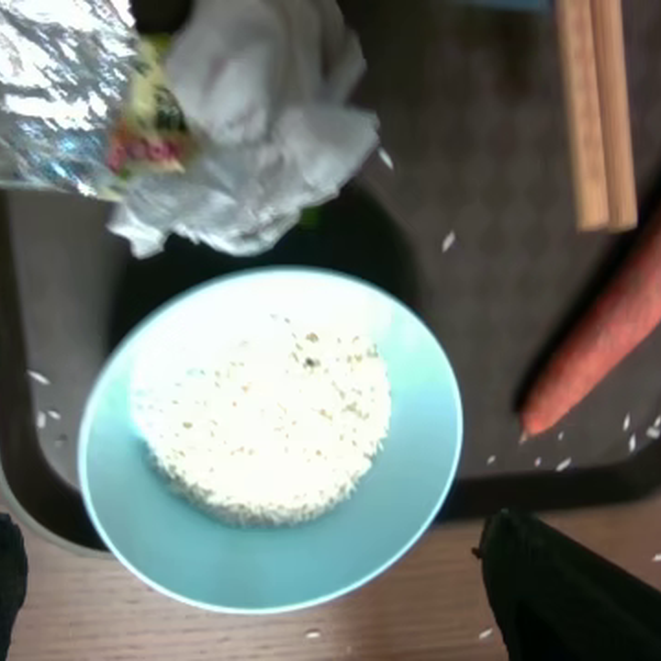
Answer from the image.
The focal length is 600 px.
From the current fingertip position, the white tissue is reached by moving 0.2 cm to the right, 5.2 cm up and 10.4 cm forward.
For a straight-on approach to the silver foil wrapper, shift the end effector 6.6 cm to the left and 5.9 cm up.
The distance separating the carrot from the fingertips is 19.4 cm.
Looking through the camera, the white-and-pale-blue bowl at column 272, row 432 is about 21.5 cm away.
